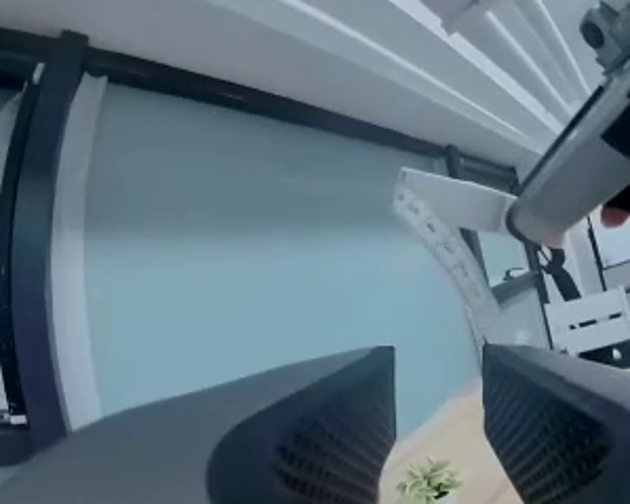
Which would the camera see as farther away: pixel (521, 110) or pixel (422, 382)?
pixel (521, 110)
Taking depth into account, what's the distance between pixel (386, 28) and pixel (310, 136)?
~48.6 cm
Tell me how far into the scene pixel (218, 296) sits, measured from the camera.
~92.6 cm
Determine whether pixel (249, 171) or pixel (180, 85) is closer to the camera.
pixel (180, 85)
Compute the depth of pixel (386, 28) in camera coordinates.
~94.7 cm
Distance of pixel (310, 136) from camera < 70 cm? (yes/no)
no
